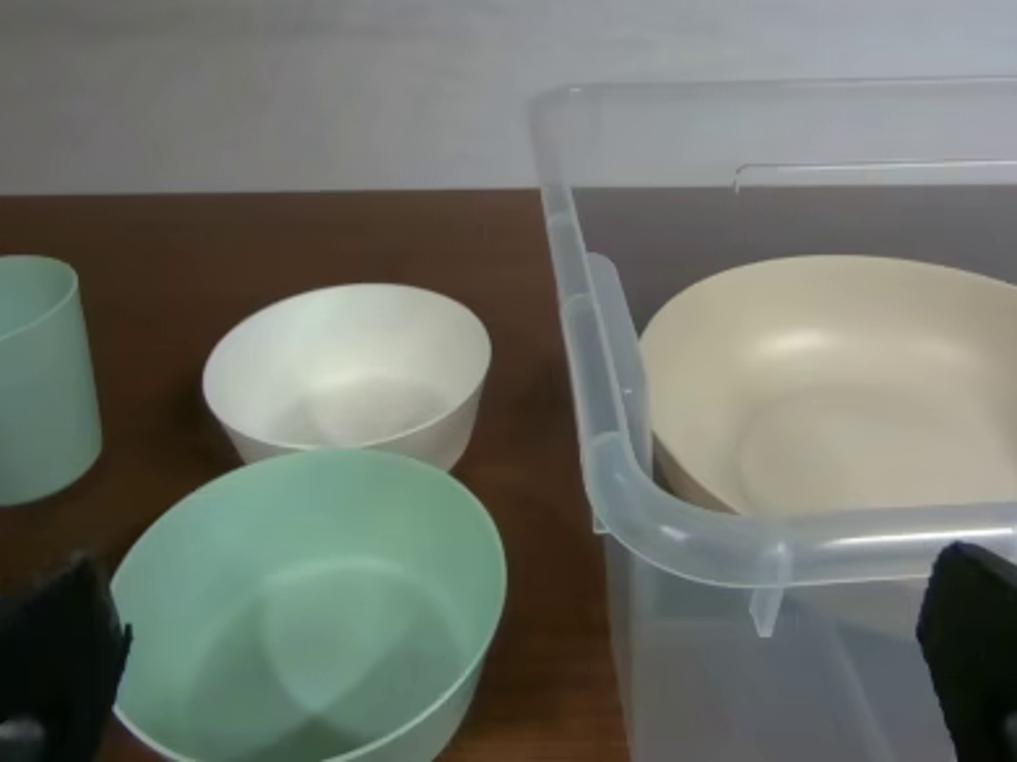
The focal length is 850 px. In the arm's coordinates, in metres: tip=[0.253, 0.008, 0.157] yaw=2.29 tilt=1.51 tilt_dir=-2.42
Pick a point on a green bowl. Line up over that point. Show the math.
Green bowl: at (310, 583)
Spot straight below the gripper: below the picture
Error right in the picture ≈ -0.081 m
Error up in the picture ≈ 0.146 m
Picture right, in the arm's axes = (cos(yaw), sin(yaw)) = (cos(2.29), sin(2.29)) = (-0.659, 0.752)
Picture up, in the arm's axes = (-sin(yaw), cos(yaw)) = (-0.752, -0.659)
Move = error right * picture right + error up * picture up = -0.081 * (-0.659, 0.752) + 0.146 * (-0.752, -0.659) = (-0.056, -0.157) m
Goal = tip + move = (0.253, 0.008) + (-0.056, -0.157) = (0.197, -0.149) m
Distance to move = sqrt((-0.056)^2 + (-0.157)^2) = 0.167 m
Lined up to begin with (within 0.02 m)? 0.167 >= 0.02, so no
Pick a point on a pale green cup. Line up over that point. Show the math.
Pale green cup: at (16, 381)
Spot straight below the gripper: below the picture
Error right in the picture ≈ -0.195 m
Error up in the picture ≈ 0.190 m
Picture right, in the arm's axes = (cos(yaw), sin(yaw)) = (cos(2.29), sin(2.29)) = (-0.659, 0.752)
Picture up, in the arm's axes = (-sin(yaw), cos(yaw)) = (-0.752, -0.659)
Move = error right * picture right + error up * picture up = -0.195 * (-0.659, 0.752) + 0.190 * (-0.752, -0.659) = (-0.014, -0.272) m
Goal = tip + move = (0.253, 0.008) + (-0.014, -0.272) = (0.239, -0.264) m
Distance to move = sqrt((-0.014)^2 + (-0.272)^2) = 0.272 m
Lined up to begin with (within 0.02 m)? 0.272 >= 0.02, so no
